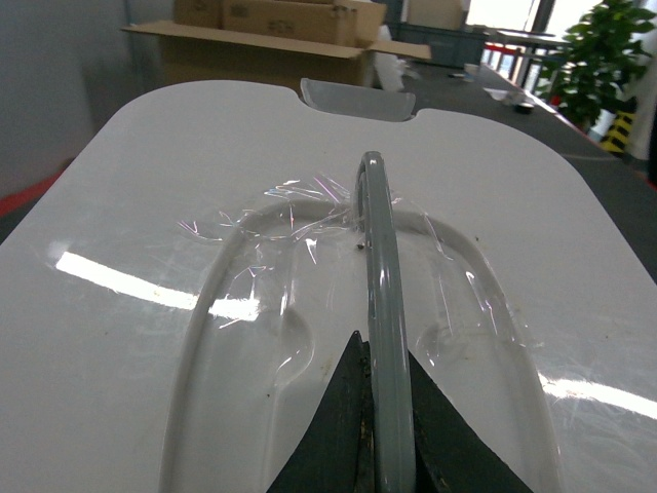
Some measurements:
[request] Looking at this photo, what's the depth of the surface at (561, 411)? Tell me briefly.
[reply] Close to 11.6 cm.
[request] Work out how far the surface at (433, 229) is from the camera's viewpoint. Tell me briefly.
[reply] 16.3 cm from the camera.
[request] Estimate depth: the surface at (146, 22). Tell me briefly.
[reply] 100.8 cm, roughly.
[request] the depth at the surface at (527, 469)? Tell me briefly.
[reply] About 10.5 cm.
[request] how far is it the surface at (146, 22) to the surface at (561, 411)
Tell me briefly.
[reply] 120.8 cm
[request] Please determine how far apart the surface at (593, 425) and the surface at (527, 469) are. Tell me briefly.
[reply] ~2.5 cm
[request] What's the range from the camera to the surface at (256, 431)? Tell me briefly.
[reply] 10.6 cm from the camera.
